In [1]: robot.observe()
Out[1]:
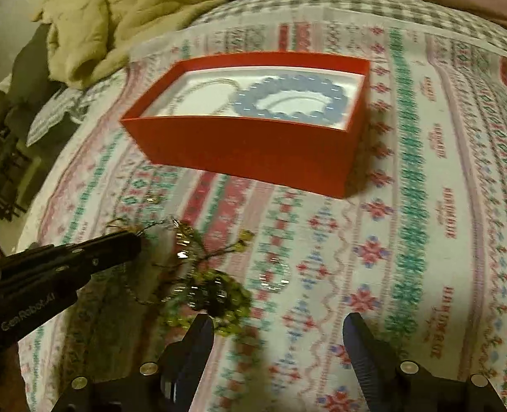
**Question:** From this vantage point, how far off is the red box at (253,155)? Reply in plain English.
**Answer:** The distance between the camera and the red box at (253,155) comes out to 16.2 cm.

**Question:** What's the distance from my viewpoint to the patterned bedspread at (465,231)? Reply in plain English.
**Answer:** The estimated depth of the patterned bedspread at (465,231) from the camera is 11.8 cm.

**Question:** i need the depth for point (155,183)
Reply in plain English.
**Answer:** From where the picture was taken, point (155,183) is about 21.4 cm away.

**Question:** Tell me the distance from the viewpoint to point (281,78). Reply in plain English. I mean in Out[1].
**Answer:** Point (281,78) is at a depth of 17.9 cm.

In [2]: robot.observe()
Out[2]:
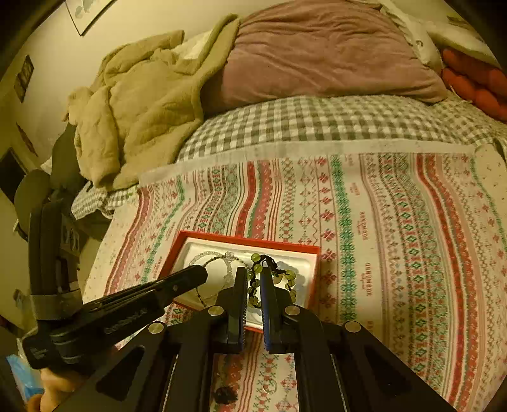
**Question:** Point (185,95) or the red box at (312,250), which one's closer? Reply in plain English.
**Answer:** Between the red box at (312,250) and point (185,95), the one closer to the camera is the red box at (312,250).

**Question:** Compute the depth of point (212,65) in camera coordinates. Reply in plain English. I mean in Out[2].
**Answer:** The estimated depth of point (212,65) from the camera is 44.0 cm.

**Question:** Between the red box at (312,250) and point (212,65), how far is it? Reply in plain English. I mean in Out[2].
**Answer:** The direct distance between point (212,65) and the red box at (312,250) works out to 59.2 cm.

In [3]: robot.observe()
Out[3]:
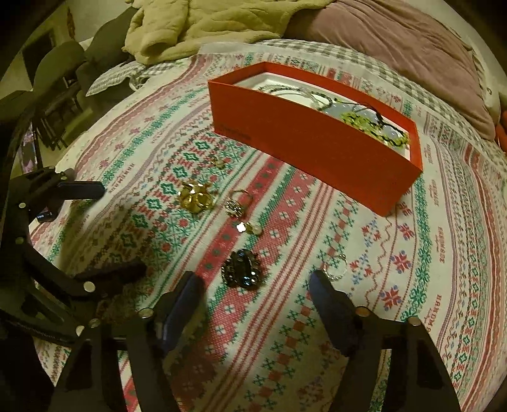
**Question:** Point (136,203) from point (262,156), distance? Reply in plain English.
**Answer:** Taking depth into account, point (136,203) and point (262,156) are 11.6 cm apart.

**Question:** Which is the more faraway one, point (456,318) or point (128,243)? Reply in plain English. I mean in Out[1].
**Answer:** Of point (456,318) and point (128,243), the one with the larger depth is point (128,243).

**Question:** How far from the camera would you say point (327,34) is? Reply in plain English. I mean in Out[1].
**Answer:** Point (327,34) appears at a camera distance of 27.8 cm.

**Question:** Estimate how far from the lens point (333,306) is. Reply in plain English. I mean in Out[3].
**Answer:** In camera coordinates, point (333,306) has a depth of 8.0 cm.

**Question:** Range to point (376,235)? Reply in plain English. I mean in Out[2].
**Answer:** Point (376,235) sits 21.7 cm from the camera.

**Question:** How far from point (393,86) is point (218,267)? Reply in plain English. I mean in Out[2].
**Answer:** The real-world distance between point (218,267) and point (393,86) is approximately 63.1 cm.

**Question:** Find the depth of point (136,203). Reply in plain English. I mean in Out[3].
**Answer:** The distance from the camera to point (136,203) is 14.3 cm.

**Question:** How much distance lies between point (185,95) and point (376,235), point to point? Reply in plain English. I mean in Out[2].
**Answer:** As the crow flies, point (185,95) to point (376,235) is 56.2 cm.

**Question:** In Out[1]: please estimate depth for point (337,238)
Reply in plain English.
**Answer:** From the lens, point (337,238) is about 14.4 cm away.

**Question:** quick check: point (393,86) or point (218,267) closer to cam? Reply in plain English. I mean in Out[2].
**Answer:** Of point (393,86) and point (218,267), the lower depth value goes to point (218,267).

